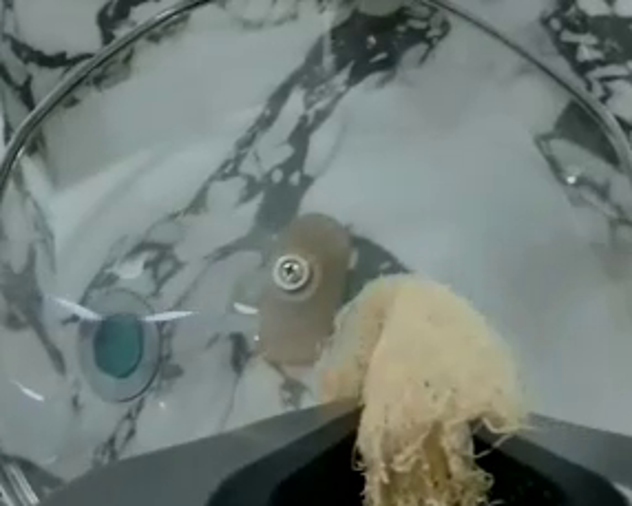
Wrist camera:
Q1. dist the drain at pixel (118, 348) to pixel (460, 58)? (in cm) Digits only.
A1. 28.5

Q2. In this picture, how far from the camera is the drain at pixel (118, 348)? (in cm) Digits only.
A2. 18.2

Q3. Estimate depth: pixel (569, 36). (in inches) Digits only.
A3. 4.4

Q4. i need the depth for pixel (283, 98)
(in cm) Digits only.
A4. 21.0

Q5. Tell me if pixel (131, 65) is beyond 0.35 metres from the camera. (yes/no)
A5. no

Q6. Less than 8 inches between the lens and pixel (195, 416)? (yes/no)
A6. yes

